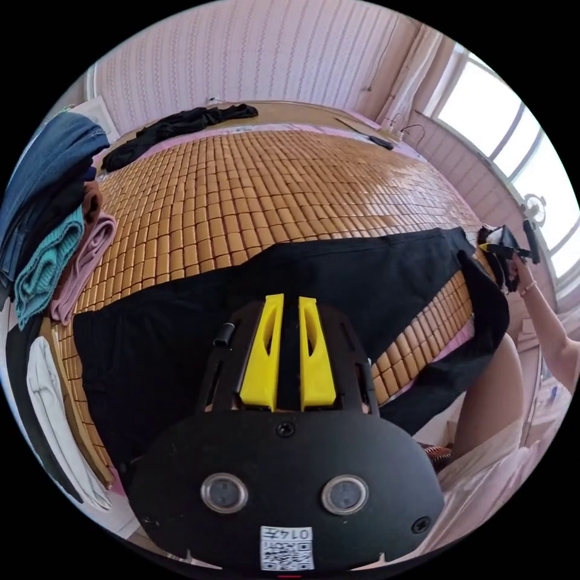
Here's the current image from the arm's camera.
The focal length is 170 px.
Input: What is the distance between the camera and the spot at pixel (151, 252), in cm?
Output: About 27.9 cm.
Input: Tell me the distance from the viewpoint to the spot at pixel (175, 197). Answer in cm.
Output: Approximately 34.1 cm.
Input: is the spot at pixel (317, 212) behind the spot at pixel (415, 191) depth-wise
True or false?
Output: False
